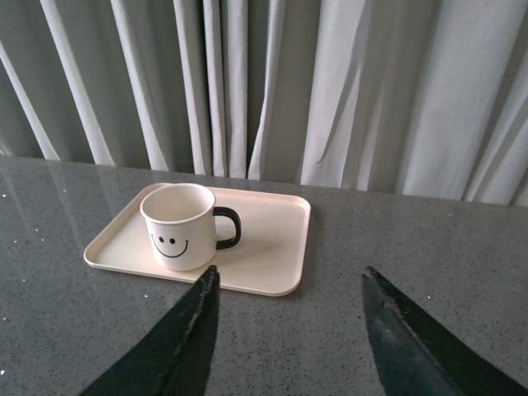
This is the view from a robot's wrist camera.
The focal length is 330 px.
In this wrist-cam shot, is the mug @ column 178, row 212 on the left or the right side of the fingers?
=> left
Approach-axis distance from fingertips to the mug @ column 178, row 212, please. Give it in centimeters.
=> around 32.1 cm
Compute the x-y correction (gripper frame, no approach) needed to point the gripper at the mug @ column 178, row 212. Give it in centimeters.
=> left 13.1 cm; down 17.8 cm
